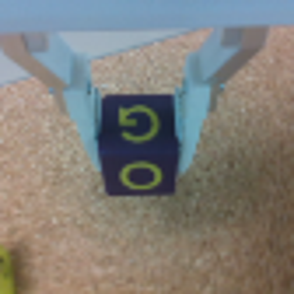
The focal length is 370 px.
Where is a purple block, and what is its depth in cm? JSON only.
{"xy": [138, 145], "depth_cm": 16.7}
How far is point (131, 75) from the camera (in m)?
0.316
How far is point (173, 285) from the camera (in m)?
0.206
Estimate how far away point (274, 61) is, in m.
0.303
